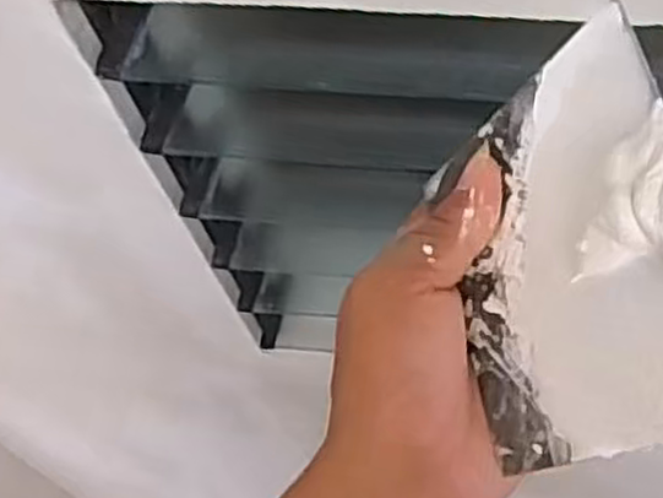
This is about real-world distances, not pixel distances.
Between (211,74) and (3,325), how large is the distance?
0.537 meters

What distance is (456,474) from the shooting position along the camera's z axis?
0.297 m

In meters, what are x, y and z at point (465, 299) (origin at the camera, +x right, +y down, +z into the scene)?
(0.047, 0.018, 0.320)

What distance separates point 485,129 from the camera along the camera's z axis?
33.2cm

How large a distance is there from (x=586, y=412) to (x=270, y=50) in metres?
0.628

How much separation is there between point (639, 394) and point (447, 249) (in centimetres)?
8.0

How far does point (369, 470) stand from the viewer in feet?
0.963

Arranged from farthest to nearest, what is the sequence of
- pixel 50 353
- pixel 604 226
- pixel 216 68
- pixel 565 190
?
pixel 50 353 > pixel 216 68 > pixel 565 190 > pixel 604 226

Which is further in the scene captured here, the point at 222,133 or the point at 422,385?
the point at 222,133

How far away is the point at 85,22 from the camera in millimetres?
678

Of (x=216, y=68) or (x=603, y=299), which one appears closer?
(x=603, y=299)

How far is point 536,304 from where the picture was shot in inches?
11.77

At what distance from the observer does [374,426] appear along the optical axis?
0.291 metres

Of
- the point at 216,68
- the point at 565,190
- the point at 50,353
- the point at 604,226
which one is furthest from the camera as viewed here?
the point at 50,353

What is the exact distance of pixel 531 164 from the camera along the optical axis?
0.313 metres

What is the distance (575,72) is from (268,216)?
2.242ft

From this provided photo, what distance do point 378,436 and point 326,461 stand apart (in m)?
0.021

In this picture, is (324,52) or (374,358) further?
(324,52)

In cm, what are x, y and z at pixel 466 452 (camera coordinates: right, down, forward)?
(4.4, 6.6, 29.7)

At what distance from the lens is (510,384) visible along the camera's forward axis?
298mm

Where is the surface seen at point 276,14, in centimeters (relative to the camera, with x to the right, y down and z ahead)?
(-4.7, -20.7, 82.8)

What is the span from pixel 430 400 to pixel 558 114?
10.6cm

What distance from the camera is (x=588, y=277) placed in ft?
0.926
